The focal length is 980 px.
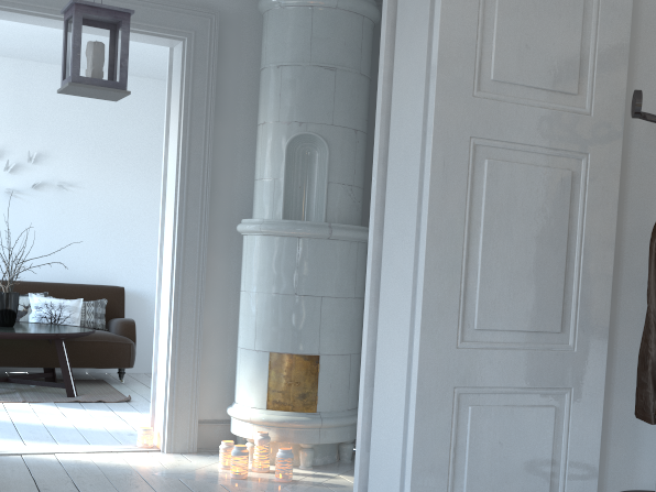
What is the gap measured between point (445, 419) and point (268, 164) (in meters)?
2.92

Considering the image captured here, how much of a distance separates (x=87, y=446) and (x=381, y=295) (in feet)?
10.4

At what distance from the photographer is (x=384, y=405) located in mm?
2931

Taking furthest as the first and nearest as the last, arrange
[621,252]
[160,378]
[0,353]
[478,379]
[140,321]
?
[140,321] → [0,353] → [160,378] → [621,252] → [478,379]

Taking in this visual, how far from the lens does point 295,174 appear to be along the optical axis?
5444 millimetres

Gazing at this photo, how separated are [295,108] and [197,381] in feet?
5.37

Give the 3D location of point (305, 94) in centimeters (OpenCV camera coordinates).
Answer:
(-12, -81, 536)

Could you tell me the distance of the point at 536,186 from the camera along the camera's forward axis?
2872mm

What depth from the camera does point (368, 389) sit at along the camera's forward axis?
3058 millimetres

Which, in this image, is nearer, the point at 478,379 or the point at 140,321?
the point at 478,379

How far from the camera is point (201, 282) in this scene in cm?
564

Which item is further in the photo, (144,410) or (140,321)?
(140,321)

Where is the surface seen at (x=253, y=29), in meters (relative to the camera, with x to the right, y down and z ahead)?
(-0.42, -1.24, 5.82)

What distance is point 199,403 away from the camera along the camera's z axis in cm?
568

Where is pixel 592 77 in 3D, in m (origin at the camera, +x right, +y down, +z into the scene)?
(0.80, -0.51, 2.95)

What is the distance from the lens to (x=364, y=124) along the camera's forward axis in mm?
5553

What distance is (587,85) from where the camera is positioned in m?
2.95

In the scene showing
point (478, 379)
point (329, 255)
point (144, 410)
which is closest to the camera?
point (478, 379)

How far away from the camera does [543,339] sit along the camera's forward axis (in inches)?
114

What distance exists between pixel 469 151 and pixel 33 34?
616 centimetres

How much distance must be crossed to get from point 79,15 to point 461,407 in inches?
83.1

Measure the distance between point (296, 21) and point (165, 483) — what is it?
8.26 feet

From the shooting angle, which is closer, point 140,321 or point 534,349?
point 534,349
